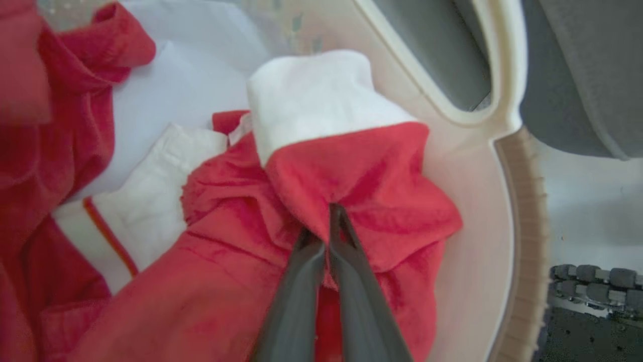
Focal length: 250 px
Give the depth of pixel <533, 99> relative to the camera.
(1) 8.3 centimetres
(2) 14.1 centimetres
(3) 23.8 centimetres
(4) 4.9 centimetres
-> (3) 23.8 centimetres
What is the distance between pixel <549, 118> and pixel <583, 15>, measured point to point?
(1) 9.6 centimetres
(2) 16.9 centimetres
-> (1) 9.6 centimetres
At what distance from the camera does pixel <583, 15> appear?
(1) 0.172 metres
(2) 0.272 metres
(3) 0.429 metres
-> (1) 0.172 metres
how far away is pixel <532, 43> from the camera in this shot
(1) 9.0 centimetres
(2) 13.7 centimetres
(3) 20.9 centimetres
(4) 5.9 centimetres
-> (3) 20.9 centimetres
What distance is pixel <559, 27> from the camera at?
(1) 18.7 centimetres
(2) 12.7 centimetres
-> (1) 18.7 centimetres
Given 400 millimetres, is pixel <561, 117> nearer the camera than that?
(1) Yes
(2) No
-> (1) Yes
